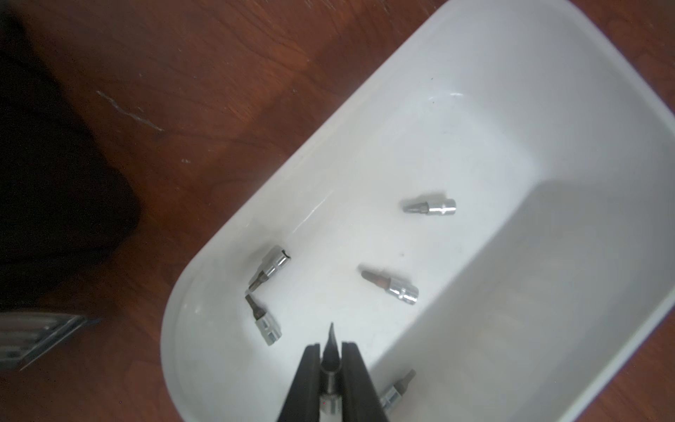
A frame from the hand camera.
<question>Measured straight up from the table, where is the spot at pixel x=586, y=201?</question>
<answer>2.2 centimetres</answer>
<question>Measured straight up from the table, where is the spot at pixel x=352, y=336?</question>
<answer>0.0 centimetres</answer>
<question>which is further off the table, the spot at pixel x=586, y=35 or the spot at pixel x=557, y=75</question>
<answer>the spot at pixel x=586, y=35</answer>
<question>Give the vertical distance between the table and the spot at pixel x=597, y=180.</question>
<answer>2.1 centimetres</answer>
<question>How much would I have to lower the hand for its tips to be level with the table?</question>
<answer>7.2 centimetres</answer>
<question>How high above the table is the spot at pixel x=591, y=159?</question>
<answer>1.7 centimetres</answer>
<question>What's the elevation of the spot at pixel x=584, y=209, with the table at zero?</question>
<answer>2.3 centimetres</answer>
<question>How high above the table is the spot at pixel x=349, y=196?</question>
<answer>0.0 centimetres</answer>
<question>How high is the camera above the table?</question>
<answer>16.8 centimetres</answer>
